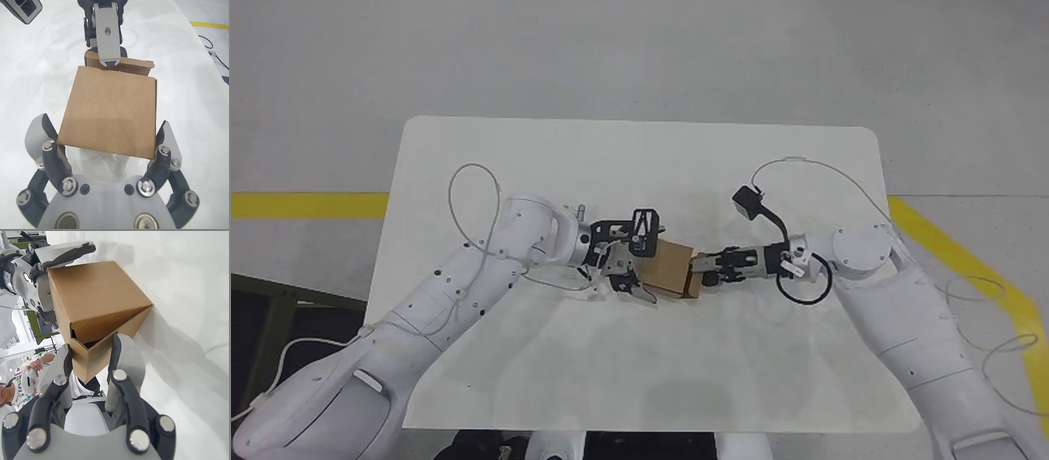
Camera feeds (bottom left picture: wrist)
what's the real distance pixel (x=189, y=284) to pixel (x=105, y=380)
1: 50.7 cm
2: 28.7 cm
2
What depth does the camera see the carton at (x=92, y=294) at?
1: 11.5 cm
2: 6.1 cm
1
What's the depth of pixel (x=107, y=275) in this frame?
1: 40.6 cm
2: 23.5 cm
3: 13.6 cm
3
